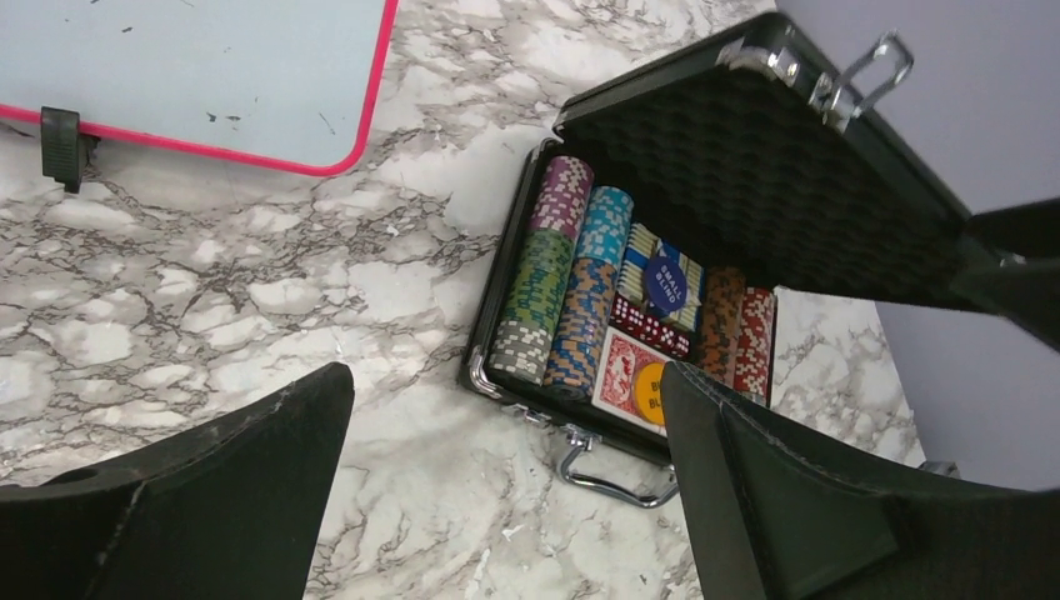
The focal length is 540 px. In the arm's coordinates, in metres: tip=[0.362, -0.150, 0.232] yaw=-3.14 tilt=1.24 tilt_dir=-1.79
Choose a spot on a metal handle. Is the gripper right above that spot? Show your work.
Metal handle: pixel (579, 438)
Going straight down, the gripper lands at: (329, 430)
Gap right in the image ~ 0.163 m
Gap up in the image ~ 0.000 m
Image right, in the arm's axes = (cos(yaw), sin(yaw)) = (cos(-3.14), sin(-3.14)) = (-1.000, -0.002)
Image up, in the arm's axes = (-sin(yaw), cos(yaw)) = (0.002, -1.000)
Move = gap right * image right + gap up * image up = 0.163 * (-1.000, -0.002) + 0.000 * (0.002, -1.000) = (-0.163, 0.000) m
Goal = tip + move = (0.362, -0.150) + (-0.163, 0.000) = (0.199, -0.150) m
Length of the move = sqrt((-0.163)**2 + 0.000**2) = 0.163 m
Lined up (within 0.02 m)? 0.163 >= 0.02, so no
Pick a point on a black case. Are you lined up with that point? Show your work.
Black case: pixel (770, 175)
Going straight down, the gripper lands at: (329, 430)
Gap right in the image ~ 0.220 m
Gap up in the image ~ 0.158 m
Image right, in the arm's axes = (cos(yaw), sin(yaw)) = (cos(-3.14), sin(-3.14)) = (-1.000, -0.002)
Image up, in the arm's axes = (-sin(yaw), cos(yaw)) = (0.002, -1.000)
Move = gap right * image right + gap up * image up = 0.220 * (-1.000, -0.002) + 0.158 * (0.002, -1.000) = (-0.220, -0.158) m
Goal = tip + move = (0.362, -0.150) + (-0.220, -0.158) = (0.142, -0.308) m
Length of the move = sqrt((-0.220)**2 + (-0.158)**2) = 0.271 m
Lined up (within 0.02 m)? 0.271 >= 0.02, so no
